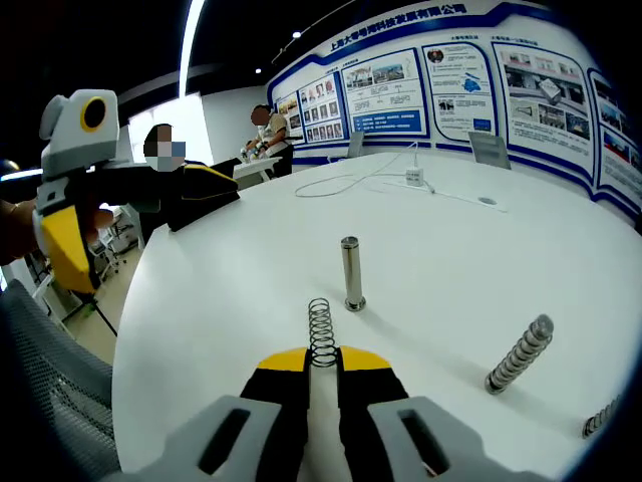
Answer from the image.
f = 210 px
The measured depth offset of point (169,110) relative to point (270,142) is 23.0 inches.
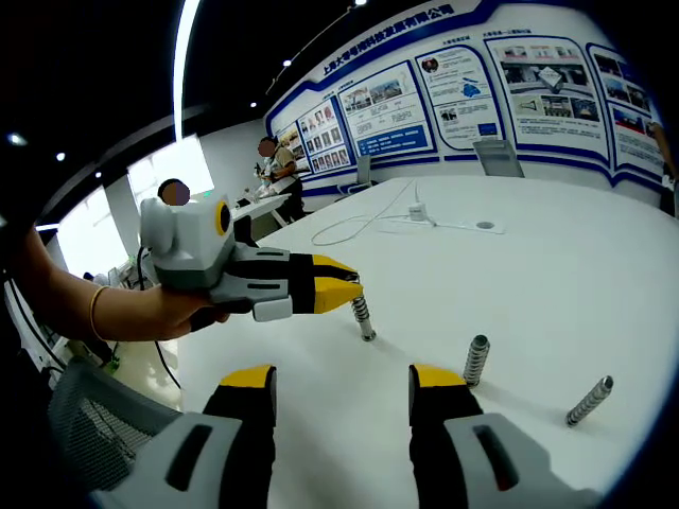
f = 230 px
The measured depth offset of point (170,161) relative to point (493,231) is 106.8 inches.
